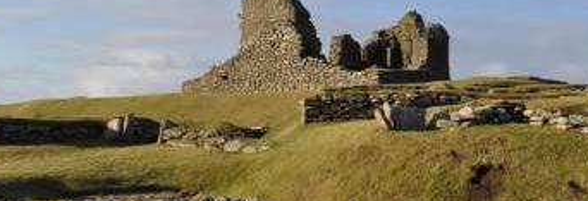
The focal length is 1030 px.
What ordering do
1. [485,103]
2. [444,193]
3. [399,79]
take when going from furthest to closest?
[399,79] → [485,103] → [444,193]

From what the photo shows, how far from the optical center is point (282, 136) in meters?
44.0

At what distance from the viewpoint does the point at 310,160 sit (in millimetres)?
37421

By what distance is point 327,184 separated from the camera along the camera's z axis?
3463 cm

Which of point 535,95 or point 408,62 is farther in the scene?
point 408,62

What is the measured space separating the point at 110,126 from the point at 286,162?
670 inches

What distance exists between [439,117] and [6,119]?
82.6ft

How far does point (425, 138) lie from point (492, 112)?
3002mm

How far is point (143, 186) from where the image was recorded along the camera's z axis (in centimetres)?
3993

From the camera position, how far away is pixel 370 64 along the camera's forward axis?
64256mm

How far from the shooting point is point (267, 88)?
220 ft

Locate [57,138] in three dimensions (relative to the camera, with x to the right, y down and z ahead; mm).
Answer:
(-11797, 1891, 52496)

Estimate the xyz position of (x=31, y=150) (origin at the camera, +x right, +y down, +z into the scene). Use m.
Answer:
(-12.31, 2.34, 49.46)

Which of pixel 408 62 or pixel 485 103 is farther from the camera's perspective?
pixel 408 62

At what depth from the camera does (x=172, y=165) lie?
41907 mm

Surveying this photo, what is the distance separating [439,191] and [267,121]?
2118cm

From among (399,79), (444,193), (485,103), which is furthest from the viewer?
(399,79)

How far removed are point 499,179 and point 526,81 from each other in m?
22.2

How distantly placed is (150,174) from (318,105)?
8134 millimetres

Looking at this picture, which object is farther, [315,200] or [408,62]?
[408,62]

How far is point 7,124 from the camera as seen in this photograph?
52431mm

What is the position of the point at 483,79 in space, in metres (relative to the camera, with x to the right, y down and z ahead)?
(9.73, -1.06, 52.42)

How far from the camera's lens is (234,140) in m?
44.5
